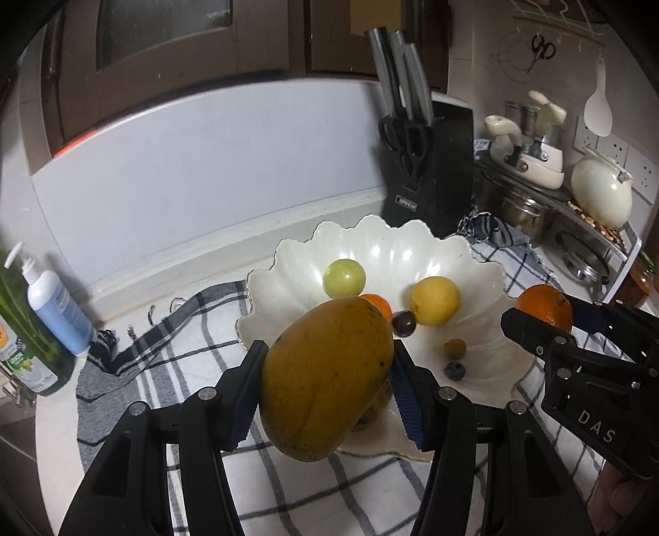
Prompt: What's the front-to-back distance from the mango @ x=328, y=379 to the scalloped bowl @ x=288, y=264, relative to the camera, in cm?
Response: 19.9 cm

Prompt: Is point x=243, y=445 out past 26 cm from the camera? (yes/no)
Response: No

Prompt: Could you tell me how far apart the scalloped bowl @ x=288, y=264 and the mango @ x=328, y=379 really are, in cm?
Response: 21.0 cm

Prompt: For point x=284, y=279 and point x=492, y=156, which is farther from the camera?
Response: Point x=492, y=156

